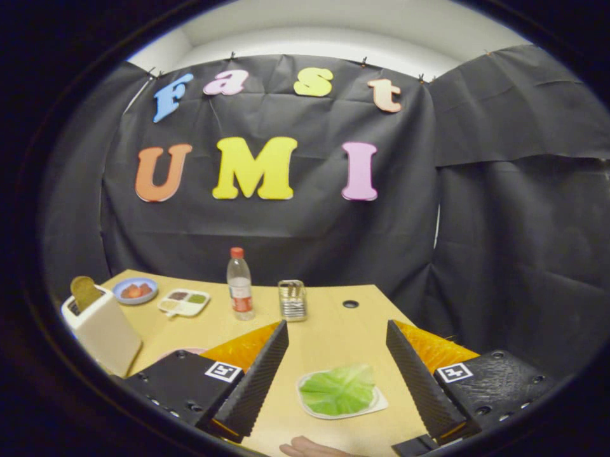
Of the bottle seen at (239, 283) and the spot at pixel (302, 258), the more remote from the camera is the spot at pixel (302, 258).
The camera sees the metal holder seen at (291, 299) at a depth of 53 cm.
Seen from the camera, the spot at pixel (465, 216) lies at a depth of 66 cm.
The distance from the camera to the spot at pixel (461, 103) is 59 cm.
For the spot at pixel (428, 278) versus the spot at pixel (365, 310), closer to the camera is the spot at pixel (365, 310).
